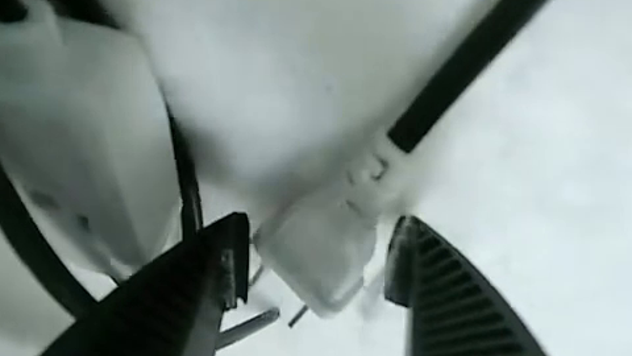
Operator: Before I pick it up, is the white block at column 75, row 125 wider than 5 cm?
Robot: Nope.
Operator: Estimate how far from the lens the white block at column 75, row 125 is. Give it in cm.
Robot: 8.4 cm.
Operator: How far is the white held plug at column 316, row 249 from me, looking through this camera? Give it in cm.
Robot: 11.7 cm.
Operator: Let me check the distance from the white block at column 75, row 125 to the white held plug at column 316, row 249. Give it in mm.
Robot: 54 mm.
